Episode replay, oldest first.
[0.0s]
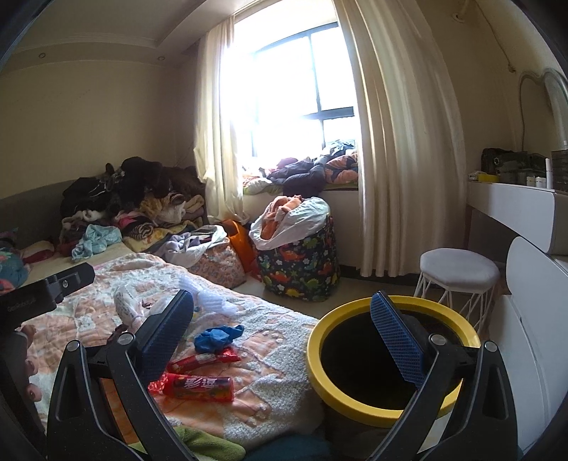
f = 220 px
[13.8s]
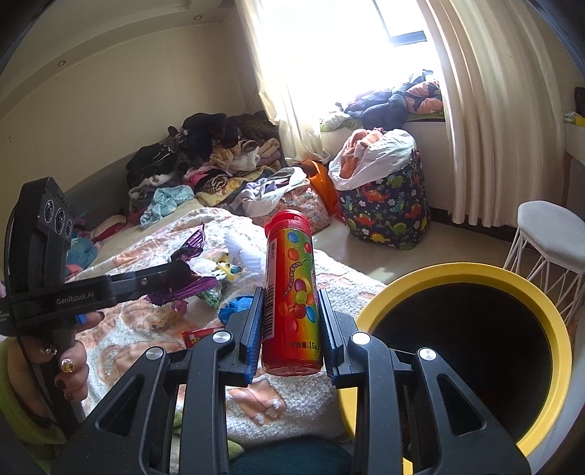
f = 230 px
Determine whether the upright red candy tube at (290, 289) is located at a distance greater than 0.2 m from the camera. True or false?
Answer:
False.
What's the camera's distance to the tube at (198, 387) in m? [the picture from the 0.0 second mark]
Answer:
0.20
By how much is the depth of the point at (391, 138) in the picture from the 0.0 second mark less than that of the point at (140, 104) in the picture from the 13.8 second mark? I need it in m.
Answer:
0.70
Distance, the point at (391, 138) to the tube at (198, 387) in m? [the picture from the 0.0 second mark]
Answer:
1.33
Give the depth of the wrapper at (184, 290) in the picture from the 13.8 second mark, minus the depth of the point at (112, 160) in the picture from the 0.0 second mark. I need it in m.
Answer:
-1.62
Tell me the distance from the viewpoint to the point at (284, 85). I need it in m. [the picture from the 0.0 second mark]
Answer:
2.21
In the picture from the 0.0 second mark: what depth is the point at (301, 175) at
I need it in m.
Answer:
1.53
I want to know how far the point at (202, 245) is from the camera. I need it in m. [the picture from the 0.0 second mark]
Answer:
1.43
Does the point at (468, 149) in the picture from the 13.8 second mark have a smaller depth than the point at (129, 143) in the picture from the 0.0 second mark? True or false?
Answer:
True.
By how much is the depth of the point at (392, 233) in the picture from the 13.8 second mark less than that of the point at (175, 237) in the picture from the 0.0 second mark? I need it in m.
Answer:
0.38
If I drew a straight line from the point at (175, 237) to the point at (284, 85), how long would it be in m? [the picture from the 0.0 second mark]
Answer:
2.12
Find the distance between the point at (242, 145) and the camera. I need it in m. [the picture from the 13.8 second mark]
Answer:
1.68
